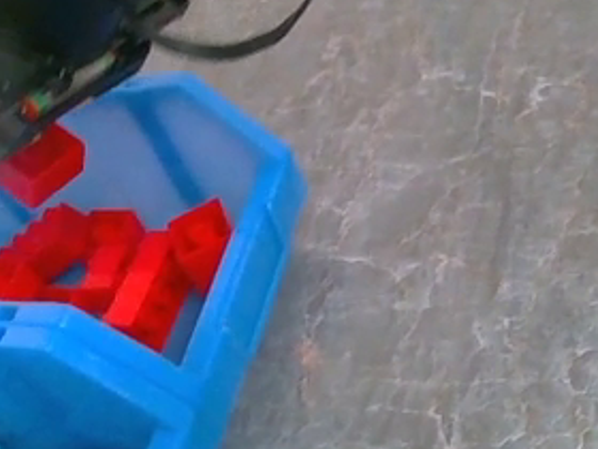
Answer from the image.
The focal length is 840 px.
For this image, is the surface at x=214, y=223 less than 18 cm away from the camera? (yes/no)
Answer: no
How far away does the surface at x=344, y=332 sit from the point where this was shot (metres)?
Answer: about 0.422 m
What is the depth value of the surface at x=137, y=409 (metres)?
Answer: about 0.339 m
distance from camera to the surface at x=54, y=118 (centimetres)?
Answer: about 29.3 cm
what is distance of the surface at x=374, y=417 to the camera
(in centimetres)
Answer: about 38.5 cm
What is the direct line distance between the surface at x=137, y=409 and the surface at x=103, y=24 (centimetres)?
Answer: about 15.4 cm
